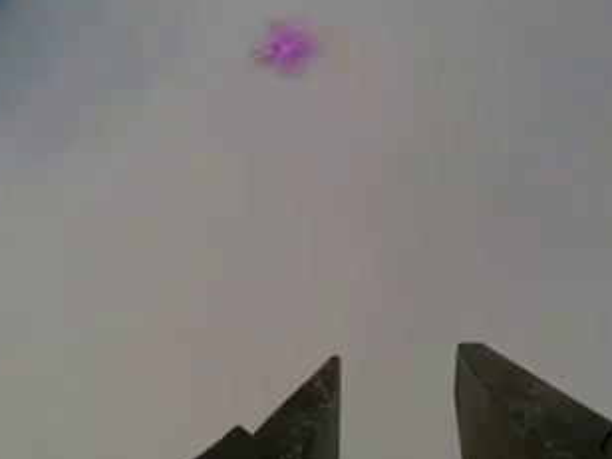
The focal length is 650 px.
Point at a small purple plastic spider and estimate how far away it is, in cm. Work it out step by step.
Location: (289, 48)
Opposite edges: (275, 68), (300, 27)
Apparent span = √((300 - 275)² + (68 - 27)²) = 48 px
Real span ≈ 2.5 cm
Distance = focal length · real span / apparent span = 650 · 2.5 / 48 = 33.9 cm
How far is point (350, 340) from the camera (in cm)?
28.1
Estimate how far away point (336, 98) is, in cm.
31.1
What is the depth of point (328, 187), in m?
0.300
